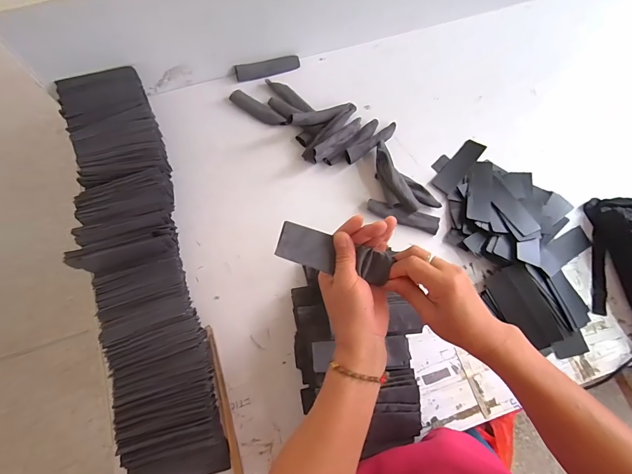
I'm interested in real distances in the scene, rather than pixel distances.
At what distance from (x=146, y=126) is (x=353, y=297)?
1.845 ft

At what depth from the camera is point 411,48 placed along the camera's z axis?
0.93 metres

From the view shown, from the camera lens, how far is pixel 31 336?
1.40m

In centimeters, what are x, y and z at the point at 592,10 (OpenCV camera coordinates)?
(72.6, -59.3, 89.3)

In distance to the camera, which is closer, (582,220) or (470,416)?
(470,416)

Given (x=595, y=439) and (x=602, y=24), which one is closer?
(x=595, y=439)

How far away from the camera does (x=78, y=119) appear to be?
2.150 ft

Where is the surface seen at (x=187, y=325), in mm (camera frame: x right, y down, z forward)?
(-227, 155, 600)

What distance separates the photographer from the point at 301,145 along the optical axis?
76.1 centimetres

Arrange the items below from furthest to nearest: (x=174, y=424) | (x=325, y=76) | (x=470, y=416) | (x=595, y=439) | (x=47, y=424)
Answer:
(x=47, y=424) → (x=325, y=76) → (x=470, y=416) → (x=174, y=424) → (x=595, y=439)

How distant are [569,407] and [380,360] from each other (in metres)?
0.17

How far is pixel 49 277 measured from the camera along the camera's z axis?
150.0 centimetres

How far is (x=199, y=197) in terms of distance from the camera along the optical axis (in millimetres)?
709

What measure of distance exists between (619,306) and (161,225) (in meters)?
0.89

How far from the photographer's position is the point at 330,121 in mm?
744

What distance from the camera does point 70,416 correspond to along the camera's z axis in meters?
1.32

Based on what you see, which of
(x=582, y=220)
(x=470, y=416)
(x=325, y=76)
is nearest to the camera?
(x=470, y=416)

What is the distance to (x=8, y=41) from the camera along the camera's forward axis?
627 mm

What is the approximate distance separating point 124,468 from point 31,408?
1121 millimetres

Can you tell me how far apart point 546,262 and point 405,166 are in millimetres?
338

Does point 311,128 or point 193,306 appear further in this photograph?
point 311,128

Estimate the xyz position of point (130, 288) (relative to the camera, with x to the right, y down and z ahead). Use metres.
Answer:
(-0.337, 0.094, 0.621)

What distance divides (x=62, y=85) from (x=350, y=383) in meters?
0.83
